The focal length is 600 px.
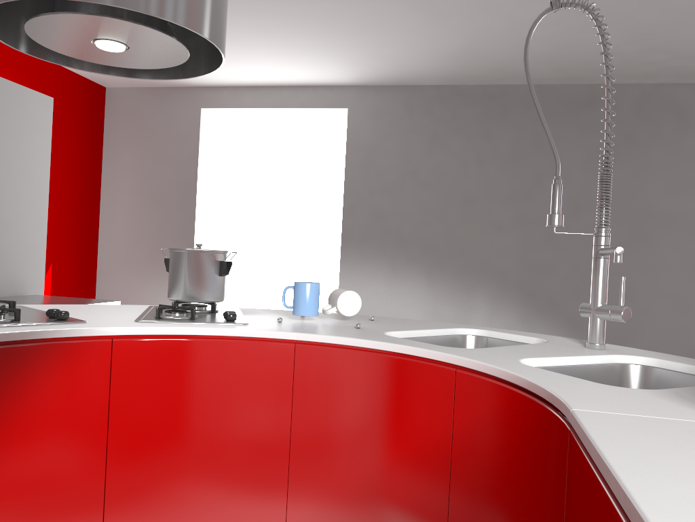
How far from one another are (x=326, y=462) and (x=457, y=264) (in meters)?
3.75

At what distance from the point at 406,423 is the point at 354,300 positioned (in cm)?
52

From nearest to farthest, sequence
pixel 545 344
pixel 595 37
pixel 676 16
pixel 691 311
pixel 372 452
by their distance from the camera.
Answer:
1. pixel 372 452
2. pixel 545 344
3. pixel 676 16
4. pixel 595 37
5. pixel 691 311

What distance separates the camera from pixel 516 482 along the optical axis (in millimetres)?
1110

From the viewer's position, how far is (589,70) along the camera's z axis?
4.58 metres

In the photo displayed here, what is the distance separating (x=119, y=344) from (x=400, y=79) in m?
4.09

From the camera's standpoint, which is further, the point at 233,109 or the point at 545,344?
the point at 233,109

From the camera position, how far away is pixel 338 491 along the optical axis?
1525 mm

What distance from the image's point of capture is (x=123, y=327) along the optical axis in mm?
1497

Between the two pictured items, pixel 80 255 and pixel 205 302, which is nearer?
pixel 205 302

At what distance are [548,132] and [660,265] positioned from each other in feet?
12.4

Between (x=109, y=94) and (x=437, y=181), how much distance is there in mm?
3265

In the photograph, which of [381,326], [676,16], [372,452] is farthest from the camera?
[676,16]

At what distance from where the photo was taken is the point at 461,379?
130 cm

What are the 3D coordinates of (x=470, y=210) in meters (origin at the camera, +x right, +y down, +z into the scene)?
(1.04, -0.43, 5.10)

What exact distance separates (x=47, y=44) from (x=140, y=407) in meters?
1.08

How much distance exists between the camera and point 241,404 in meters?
1.58

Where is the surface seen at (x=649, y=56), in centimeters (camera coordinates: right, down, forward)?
(212, -143, 423)

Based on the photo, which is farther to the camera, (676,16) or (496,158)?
(496,158)

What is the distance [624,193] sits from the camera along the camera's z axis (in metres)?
4.86

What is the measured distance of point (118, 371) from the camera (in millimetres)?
1493

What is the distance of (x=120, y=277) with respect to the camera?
5.77m

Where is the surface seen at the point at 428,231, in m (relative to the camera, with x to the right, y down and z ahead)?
(0.70, -0.25, 5.17)
